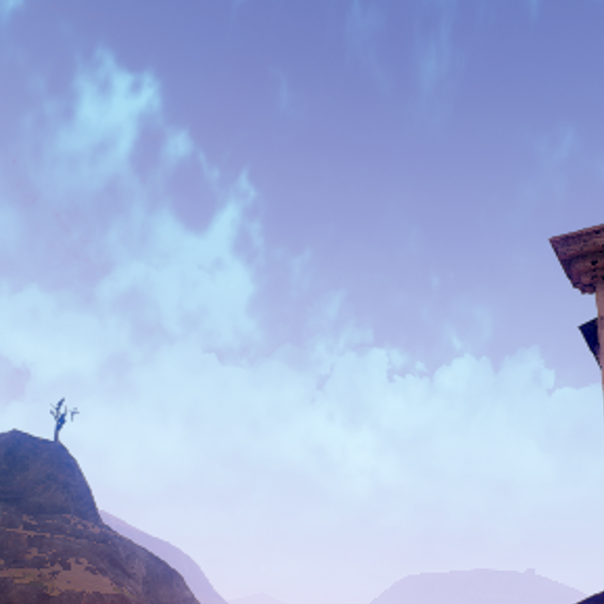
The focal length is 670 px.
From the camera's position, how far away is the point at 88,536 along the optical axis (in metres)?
48.3

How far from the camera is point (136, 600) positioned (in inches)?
1483

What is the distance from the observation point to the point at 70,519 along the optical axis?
5041cm

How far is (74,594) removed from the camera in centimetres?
3465

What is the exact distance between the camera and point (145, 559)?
2077 inches
